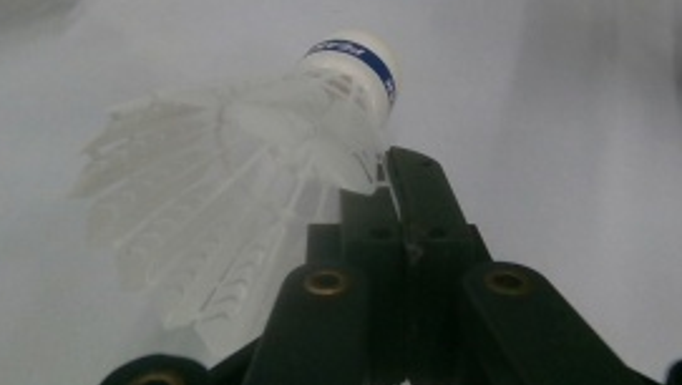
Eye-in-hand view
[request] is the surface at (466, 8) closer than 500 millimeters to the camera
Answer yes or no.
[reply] Yes.
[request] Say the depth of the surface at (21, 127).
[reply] About 154 millimeters from the camera.
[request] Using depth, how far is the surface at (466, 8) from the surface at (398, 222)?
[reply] roughly 176 millimeters
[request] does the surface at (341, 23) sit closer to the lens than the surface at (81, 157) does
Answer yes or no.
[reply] No.
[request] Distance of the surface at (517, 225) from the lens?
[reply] 189 millimeters, roughly.
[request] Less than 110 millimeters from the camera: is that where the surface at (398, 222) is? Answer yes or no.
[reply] Yes.
